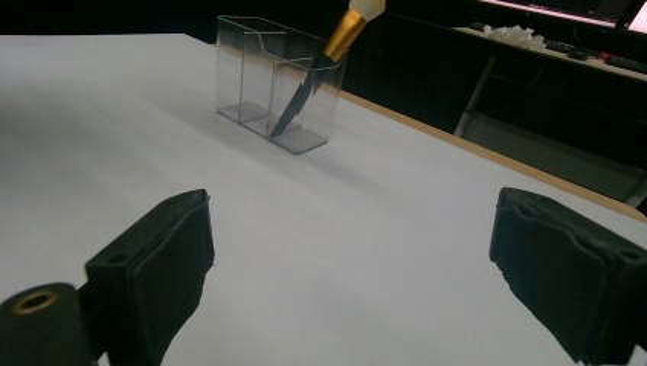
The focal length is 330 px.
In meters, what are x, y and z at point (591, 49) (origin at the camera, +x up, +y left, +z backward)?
(0.531, -1.068, -1.311)

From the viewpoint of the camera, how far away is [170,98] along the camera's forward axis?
15.23 inches

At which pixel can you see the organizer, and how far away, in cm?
[263,84], 32.4 cm

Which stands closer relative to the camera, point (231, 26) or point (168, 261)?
point (168, 261)

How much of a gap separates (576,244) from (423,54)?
5.548 ft

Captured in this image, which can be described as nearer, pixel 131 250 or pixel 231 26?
pixel 131 250

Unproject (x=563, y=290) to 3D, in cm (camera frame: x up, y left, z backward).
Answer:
(-2.2, -5.0, -6.8)

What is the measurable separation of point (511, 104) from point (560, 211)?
172.1 centimetres

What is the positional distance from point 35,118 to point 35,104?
0.103 ft

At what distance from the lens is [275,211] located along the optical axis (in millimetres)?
253

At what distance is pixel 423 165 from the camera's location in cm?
37.2

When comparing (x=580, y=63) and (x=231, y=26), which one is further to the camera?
(x=580, y=63)

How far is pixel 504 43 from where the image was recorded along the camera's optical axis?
1.013 metres

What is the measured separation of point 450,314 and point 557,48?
4.624ft

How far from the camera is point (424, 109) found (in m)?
1.707

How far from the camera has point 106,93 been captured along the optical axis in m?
0.361

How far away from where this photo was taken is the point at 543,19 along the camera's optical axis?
1.343 m

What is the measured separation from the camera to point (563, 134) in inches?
58.43
